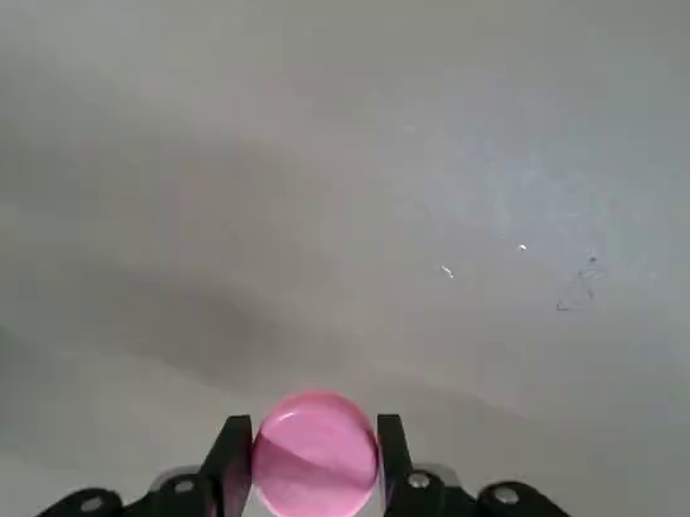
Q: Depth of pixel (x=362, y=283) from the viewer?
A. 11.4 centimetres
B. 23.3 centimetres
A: B.
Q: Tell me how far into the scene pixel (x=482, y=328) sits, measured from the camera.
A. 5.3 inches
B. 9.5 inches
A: B.
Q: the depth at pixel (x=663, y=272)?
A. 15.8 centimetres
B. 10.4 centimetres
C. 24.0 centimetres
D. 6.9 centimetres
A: C.
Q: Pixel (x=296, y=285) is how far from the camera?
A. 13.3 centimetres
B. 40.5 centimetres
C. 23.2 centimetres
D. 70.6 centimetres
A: C.
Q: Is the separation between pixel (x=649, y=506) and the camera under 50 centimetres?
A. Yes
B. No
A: A.
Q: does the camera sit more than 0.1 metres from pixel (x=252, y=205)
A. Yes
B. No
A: A.
